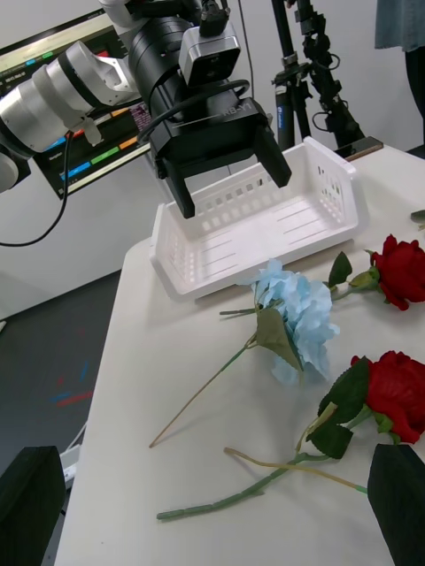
Is the spot at x=251, y=2 nearer to the camera than the spot at x=270, y=283, or the other way round?
spot at x=270, y=283
Please tell me the depth of the spot at x=116, y=42 as seen from the camera. I need it in inches.
66.5
If I'm looking through this camera, how far away is the spot at x=320, y=546 (inches)?
11.4
What's the camera depth reading for the spot at x=259, y=510 (inches)?
13.1
how about the spot at x=137, y=185, is it farther than 70 inches from the camera
Write 1 for yes and 0 for no.
1
camera to the spot at x=383, y=200 distance pls
I need it in inches.
25.6
Determine the distance from the spot at x=270, y=283 to the spot at x=251, y=2. I need it in inches.
85.7
